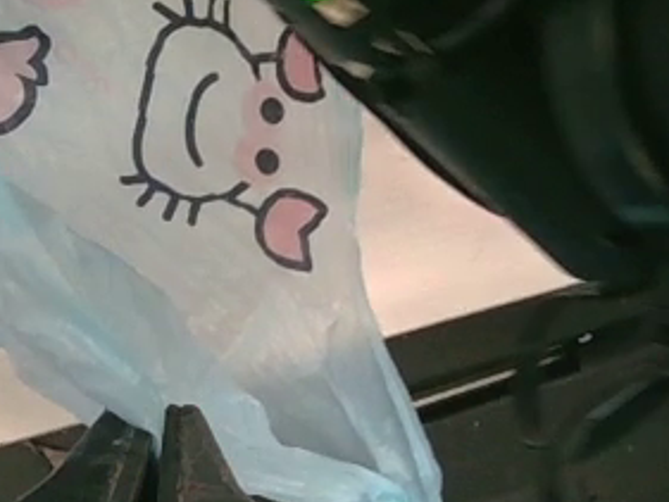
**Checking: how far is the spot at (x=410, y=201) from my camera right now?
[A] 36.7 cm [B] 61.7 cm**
[A]

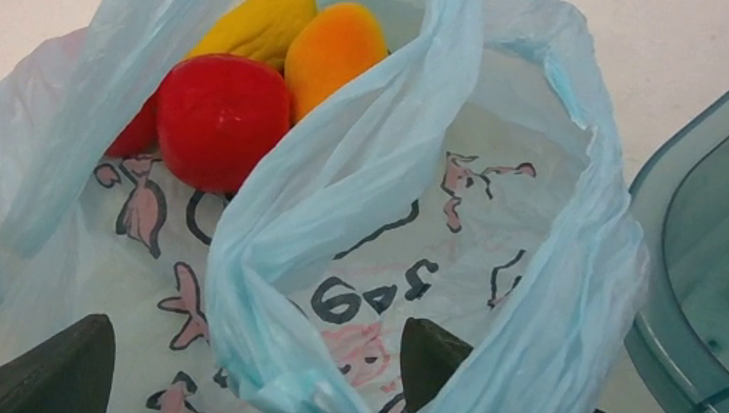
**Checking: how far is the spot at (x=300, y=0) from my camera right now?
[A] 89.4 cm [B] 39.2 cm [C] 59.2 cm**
[B]

